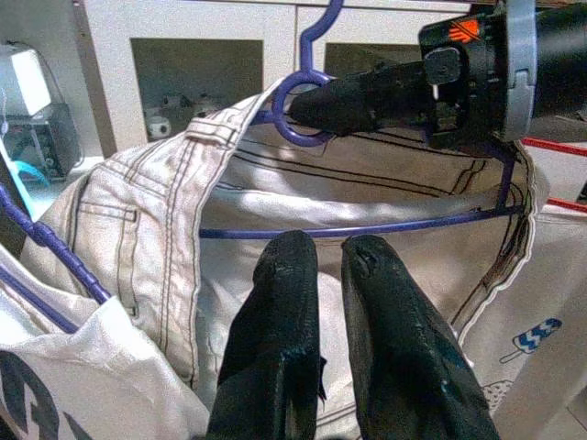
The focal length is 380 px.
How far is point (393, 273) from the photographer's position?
7.5 centimetres

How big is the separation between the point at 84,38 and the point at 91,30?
0.186 ft

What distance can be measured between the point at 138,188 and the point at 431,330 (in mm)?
176

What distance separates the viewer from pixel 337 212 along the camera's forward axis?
244 mm

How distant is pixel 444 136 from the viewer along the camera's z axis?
0.595 feet

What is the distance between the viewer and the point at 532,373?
44.5cm

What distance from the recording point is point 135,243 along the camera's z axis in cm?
19.5

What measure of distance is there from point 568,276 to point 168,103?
75.8 cm

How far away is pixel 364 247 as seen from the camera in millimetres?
84

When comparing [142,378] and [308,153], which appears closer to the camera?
[142,378]

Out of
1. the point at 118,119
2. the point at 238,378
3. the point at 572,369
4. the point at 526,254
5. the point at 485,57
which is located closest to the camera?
the point at 238,378

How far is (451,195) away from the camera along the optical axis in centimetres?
25.4

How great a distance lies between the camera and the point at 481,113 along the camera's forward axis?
16.6 cm

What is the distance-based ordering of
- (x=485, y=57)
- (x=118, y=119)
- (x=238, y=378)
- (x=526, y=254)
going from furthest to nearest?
1. (x=118, y=119)
2. (x=526, y=254)
3. (x=485, y=57)
4. (x=238, y=378)

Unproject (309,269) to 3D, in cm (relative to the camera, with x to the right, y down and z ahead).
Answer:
(0.3, 1.0, 7.9)

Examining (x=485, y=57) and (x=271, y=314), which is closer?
(x=271, y=314)

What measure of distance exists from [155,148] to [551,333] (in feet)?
1.48

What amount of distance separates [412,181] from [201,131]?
0.15 metres

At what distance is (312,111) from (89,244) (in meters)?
0.14

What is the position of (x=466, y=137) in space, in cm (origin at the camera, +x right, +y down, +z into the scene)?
(8.3, -4.1, 17.7)

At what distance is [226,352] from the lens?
67 millimetres

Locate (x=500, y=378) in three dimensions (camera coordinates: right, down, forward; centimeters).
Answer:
(25.3, 19.0, 45.3)

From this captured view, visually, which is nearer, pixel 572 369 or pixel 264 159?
pixel 264 159
